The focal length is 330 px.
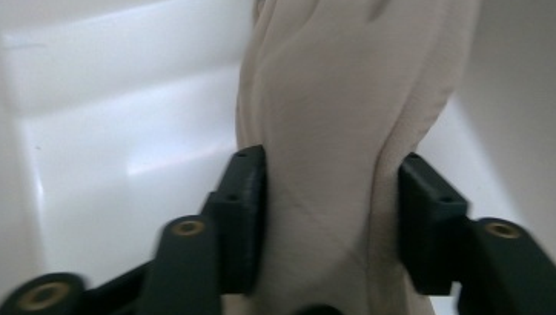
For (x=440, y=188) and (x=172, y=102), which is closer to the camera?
(x=440, y=188)

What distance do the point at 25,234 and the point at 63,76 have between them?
0.260ft

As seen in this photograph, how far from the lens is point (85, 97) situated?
0.569 feet

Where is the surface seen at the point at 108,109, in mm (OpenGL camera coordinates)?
(-85, 24, -172)

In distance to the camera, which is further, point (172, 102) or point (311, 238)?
point (172, 102)

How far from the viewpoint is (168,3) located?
0.621 feet

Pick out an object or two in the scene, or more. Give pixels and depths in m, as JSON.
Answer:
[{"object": "cloth", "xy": [346, 106], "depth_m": 0.091}, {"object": "white box wall", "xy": [114, 68], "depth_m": 0.178}]

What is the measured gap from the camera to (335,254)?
83mm

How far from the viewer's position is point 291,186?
0.090 m

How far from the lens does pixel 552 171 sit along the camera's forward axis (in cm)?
15.3

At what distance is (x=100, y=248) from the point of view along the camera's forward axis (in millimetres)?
155

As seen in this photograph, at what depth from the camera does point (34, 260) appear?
0.503 feet

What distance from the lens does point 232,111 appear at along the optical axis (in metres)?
0.173

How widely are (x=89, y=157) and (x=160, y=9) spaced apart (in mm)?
89

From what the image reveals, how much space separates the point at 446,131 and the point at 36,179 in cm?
20.6

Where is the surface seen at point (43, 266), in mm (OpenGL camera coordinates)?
(-103, -48, -152)

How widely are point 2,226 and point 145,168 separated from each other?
0.211ft
